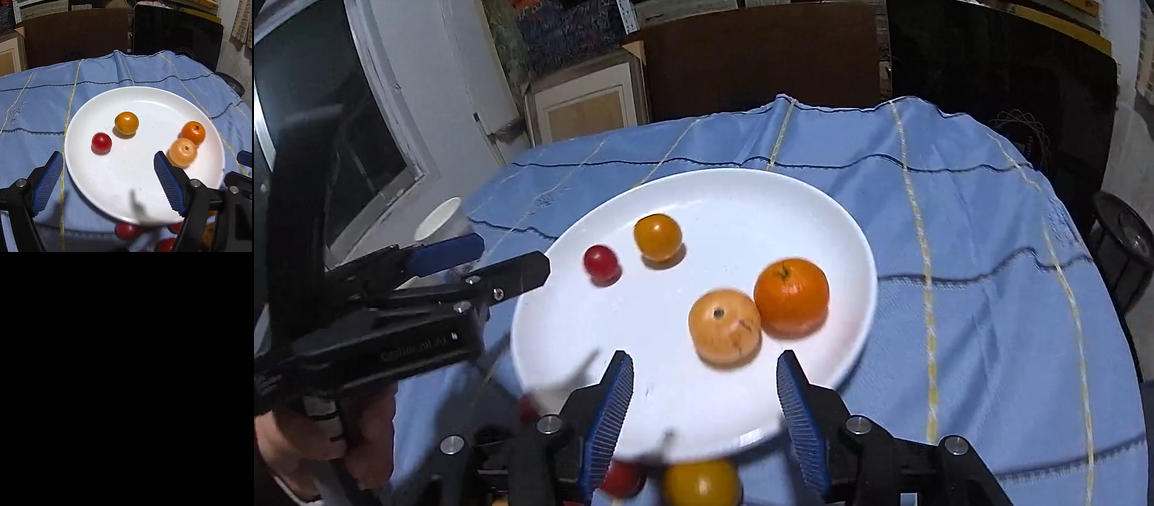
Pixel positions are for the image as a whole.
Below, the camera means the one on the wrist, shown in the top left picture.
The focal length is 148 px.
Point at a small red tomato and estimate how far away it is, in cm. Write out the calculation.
Location: (101, 142)
Opposite edges: (100, 154), (102, 132)
Size in the image = sqrt((102 - 100)^2 + (154 - 132)^2) = 22 px
Physical size ≈ 3.3 cm
Distance from the camera = focal length * physical size / size in the image = 148 * 3.3 / 22 = 22.2 cm
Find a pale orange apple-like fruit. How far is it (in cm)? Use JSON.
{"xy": [183, 152], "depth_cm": 18.5}
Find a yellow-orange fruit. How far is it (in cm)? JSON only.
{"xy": [126, 122], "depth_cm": 22.5}
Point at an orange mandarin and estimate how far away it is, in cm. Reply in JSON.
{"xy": [193, 132], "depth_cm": 20.3}
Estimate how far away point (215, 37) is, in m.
1.008
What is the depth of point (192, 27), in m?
0.949
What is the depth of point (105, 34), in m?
1.027
